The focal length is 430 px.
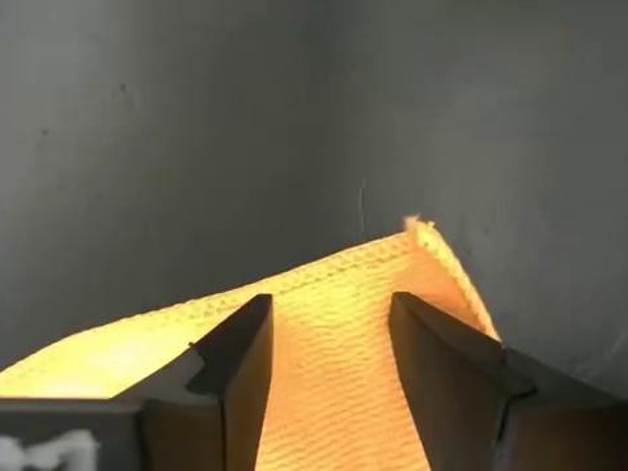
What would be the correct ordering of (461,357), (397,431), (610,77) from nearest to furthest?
(461,357) < (397,431) < (610,77)

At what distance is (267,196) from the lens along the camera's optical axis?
0.129 metres

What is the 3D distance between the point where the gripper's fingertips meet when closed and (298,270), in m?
0.013

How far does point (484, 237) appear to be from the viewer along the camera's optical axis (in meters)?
0.119

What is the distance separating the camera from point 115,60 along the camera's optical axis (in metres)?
0.146

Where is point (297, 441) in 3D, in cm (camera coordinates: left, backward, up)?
(0.4, -10.3, -5.0)

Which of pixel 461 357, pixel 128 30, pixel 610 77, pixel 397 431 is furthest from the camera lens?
pixel 128 30

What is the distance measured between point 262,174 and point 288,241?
2.3 cm

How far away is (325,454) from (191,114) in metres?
0.109

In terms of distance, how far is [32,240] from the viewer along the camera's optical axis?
13.6cm

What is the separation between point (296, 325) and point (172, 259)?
1.83 inches

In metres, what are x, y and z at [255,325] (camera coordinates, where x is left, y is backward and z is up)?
(0.012, -0.083, -0.018)

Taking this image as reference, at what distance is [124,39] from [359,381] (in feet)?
0.455

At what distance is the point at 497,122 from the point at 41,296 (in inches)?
5.93

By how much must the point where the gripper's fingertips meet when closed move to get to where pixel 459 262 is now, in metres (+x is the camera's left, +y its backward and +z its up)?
(-0.035, -0.009, 0.012)

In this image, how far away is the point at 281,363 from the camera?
107 millimetres

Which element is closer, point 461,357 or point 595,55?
point 461,357

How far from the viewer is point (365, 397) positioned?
104 mm

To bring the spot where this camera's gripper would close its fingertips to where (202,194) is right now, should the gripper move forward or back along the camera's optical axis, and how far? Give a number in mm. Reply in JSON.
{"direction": "forward", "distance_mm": 22}

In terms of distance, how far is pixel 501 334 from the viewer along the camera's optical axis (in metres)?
0.113

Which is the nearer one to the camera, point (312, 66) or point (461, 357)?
point (461, 357)

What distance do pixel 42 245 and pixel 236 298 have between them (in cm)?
7.1

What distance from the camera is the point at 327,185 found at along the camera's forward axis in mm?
127

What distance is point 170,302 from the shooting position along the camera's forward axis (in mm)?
126

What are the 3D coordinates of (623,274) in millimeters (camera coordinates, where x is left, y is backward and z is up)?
(-79, -113, -10)

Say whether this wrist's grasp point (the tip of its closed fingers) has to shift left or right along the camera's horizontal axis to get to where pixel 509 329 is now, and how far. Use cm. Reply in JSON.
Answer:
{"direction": "right", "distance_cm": 4.7}

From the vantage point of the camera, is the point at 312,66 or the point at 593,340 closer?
the point at 593,340
